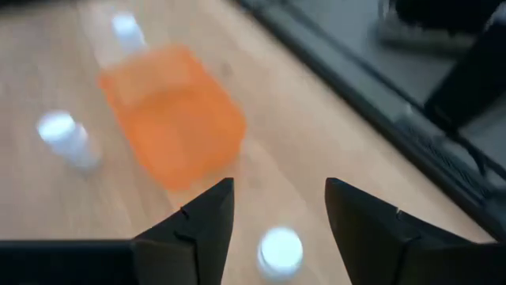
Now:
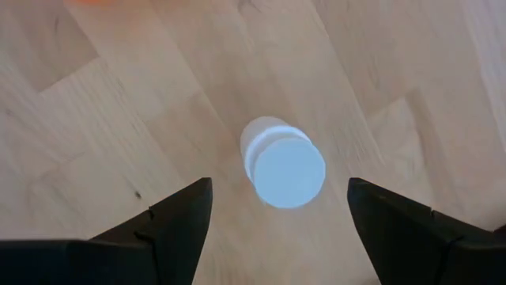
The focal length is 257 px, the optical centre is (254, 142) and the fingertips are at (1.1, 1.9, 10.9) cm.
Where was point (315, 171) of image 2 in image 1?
[295, 248]
